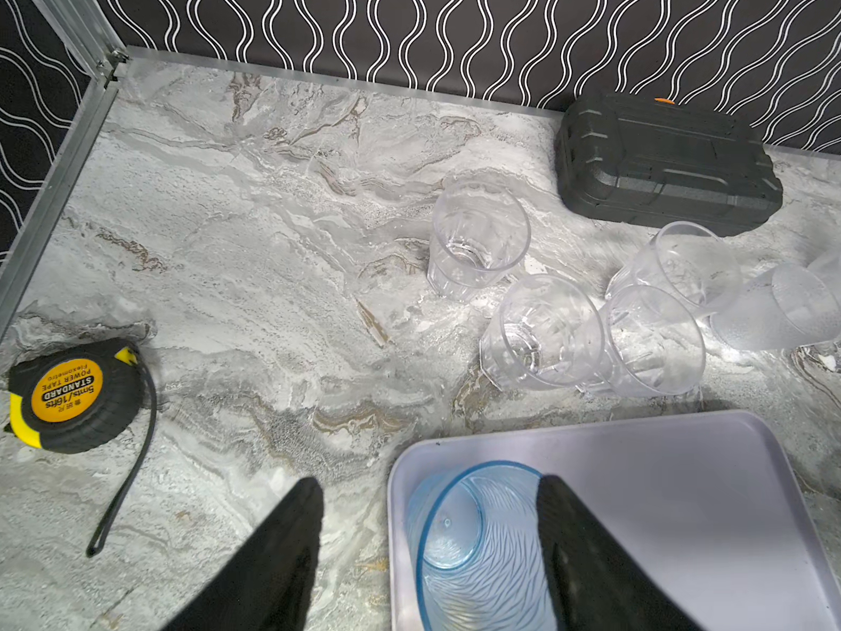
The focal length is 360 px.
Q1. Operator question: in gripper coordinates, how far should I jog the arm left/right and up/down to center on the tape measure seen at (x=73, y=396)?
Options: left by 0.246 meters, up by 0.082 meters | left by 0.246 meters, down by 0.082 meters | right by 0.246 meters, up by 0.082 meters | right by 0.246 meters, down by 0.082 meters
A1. left by 0.246 meters, down by 0.082 meters

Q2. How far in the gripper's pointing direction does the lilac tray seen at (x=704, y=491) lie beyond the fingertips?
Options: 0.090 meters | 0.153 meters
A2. 0.153 meters

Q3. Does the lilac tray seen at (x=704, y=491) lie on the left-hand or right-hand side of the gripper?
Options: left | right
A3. right

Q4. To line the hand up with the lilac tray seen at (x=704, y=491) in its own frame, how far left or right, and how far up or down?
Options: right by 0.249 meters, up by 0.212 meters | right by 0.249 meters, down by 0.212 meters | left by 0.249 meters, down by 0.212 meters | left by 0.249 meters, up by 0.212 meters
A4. right by 0.249 meters, down by 0.212 meters

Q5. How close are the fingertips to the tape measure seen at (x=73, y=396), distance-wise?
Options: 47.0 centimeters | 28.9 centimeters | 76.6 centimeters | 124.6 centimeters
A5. 28.9 centimeters

